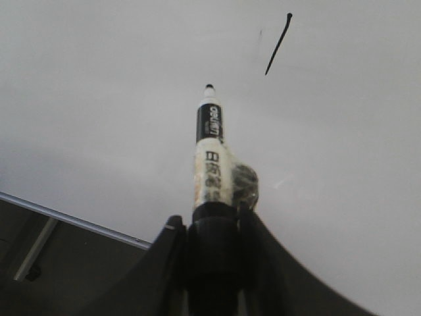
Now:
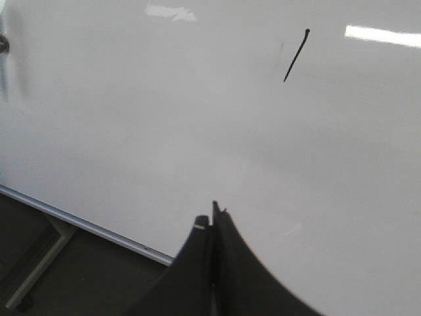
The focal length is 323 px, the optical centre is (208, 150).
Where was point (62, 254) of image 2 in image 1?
[61, 222]
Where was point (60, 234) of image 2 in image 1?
hidden
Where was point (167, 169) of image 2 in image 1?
[149, 166]
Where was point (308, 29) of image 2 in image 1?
[290, 14]
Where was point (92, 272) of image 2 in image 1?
[93, 236]
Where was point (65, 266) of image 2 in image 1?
[66, 234]
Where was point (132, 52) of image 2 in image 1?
[91, 44]
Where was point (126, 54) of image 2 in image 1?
[85, 47]
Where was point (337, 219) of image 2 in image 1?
[327, 210]
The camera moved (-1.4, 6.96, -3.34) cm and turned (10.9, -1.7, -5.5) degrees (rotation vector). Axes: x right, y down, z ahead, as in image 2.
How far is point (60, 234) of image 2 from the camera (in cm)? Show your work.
In image 1: hidden, so can't triangulate
Estimated depth ≈ 128.0 cm
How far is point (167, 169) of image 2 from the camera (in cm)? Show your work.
In image 1: (149, 166)
Lens distortion: small
Without the rotation = (149, 166) rotated by (-10.9, 1.7, 5.5) degrees = (153, 223)
Shift in y = 223 − 169 = 54 px
Pixels from centre = 223 − 150 = 73 px
Depth = (focal length × move down − pixels from centre × move ahead) / shift = (323 × 6.96 − 73 × (-3.34)) / 54 = (2248.08 − (-243.82)) / 54 = 2491.9 / 54 = 46.1 cm
